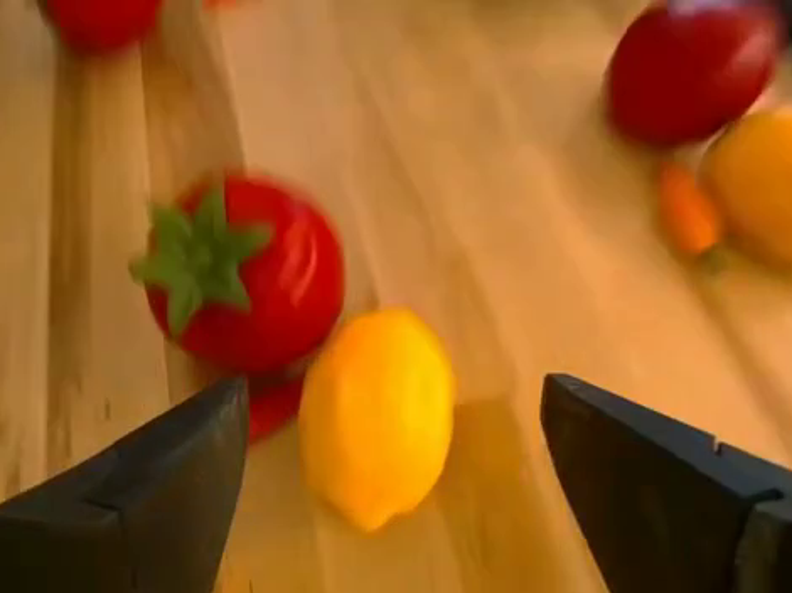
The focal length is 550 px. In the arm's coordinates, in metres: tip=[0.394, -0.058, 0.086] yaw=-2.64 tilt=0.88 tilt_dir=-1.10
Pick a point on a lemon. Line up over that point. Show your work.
Lemon: pixel (378, 413)
Spot straight below the gripper: (383, 462)
Error right in the picture ≈ -0.002 m
Error up in the picture ≈ 0.013 m
Picture right, in the arm's axes = (cos(yaw), sin(yaw)) = (cos(-2.64), sin(-2.64)) = (-0.877, -0.481)
Picture up, in the arm's axes = (-sin(yaw), cos(yaw)) = (0.481, -0.877)
Move = error right × picture right + error up × picture up = -0.002 × (-0.877, -0.481) + 0.013 × (0.481, -0.877) = (0.008, -0.010) m
New position = tip + move = (0.394, -0.058) + (0.008, -0.010) = (0.402, -0.068) m
Length of the move = √(0.008² + (-0.010)²) = 0.013 m
Already lined up (within 0.02 m)? 0.013 < 0.02, so yes
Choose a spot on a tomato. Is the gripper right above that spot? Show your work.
Tomato: pixel (241, 268)
Spot straight below the gripper: (383, 462)
Error right in the picture ≈ -0.043 m
Error up in the picture ≈ 0.051 m
Picture right, in the arm's axes = (cos(yaw), sin(yaw)) = (cos(-2.64), sin(-2.64)) = (-0.877, -0.481)
Picture up, in the arm's axes = (-sin(yaw), cos(yaw)) = (0.481, -0.877)
Move = error right × picture right + error up × picture up = -0.043 × (-0.877, -0.481) + 0.051 × (0.481, -0.877) = (0.062, -0.024) m
New position = tip + move = (0.394, -0.058) + (0.062, -0.024) = (0.456, -0.082) m
Length of the move = √(0.062² + (-0.024)²) = 0.066 m
Lined up (within 0.02 m)? 0.066 ≥ 0.02, so no
